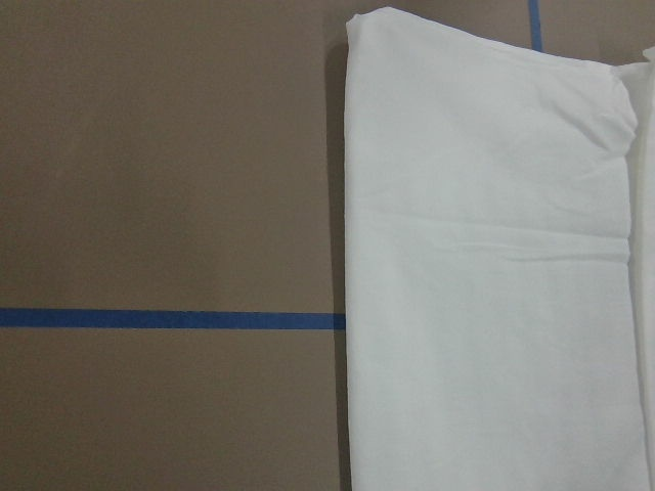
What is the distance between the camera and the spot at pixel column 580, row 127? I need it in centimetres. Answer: From the viewpoint of this photo, the spot at pixel column 580, row 127 is 36.8cm away.
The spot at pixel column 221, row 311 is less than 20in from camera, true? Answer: Yes
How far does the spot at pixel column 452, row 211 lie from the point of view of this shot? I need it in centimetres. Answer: The distance from the camera to the spot at pixel column 452, row 211 is 32.7cm.
